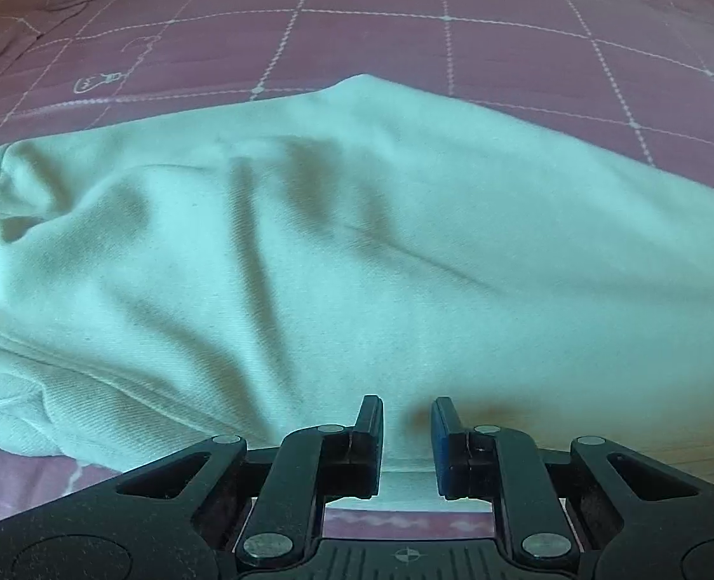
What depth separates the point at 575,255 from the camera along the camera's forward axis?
0.227 m

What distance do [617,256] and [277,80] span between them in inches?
11.46

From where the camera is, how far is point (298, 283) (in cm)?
21.0

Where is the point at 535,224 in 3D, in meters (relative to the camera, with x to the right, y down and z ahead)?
(0.096, -0.036, 0.242)

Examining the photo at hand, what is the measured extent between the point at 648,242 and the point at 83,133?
37.6 centimetres

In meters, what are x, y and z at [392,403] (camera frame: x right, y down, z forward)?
(0.014, 0.044, 0.183)

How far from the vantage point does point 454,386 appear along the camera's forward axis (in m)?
0.184

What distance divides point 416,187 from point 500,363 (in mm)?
119

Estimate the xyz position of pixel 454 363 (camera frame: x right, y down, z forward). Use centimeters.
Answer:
(3.9, 3.0, 18.9)

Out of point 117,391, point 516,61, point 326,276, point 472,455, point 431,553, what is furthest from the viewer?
point 516,61

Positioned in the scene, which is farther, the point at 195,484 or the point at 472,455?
the point at 472,455

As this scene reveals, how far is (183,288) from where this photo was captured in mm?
211

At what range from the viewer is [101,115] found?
359 millimetres

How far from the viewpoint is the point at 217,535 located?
0.238 ft

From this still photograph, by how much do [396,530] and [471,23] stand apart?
44.9cm

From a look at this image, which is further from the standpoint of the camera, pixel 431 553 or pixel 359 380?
pixel 359 380

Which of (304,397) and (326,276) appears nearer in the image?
(304,397)

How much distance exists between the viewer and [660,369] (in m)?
0.178

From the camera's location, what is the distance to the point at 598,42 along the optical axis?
0.402 meters

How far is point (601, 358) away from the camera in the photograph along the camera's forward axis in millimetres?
183

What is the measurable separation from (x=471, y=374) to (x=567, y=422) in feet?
0.144

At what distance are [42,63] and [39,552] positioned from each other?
2.009 feet

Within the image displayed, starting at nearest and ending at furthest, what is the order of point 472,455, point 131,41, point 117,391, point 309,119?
point 472,455 → point 117,391 → point 309,119 → point 131,41
